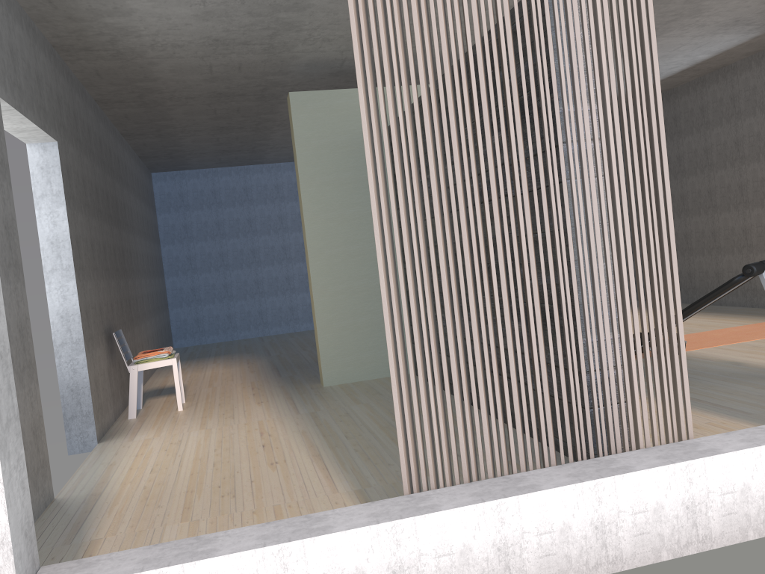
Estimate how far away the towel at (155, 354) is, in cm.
545.7
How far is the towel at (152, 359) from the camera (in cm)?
545.9
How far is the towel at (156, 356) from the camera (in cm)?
546.3
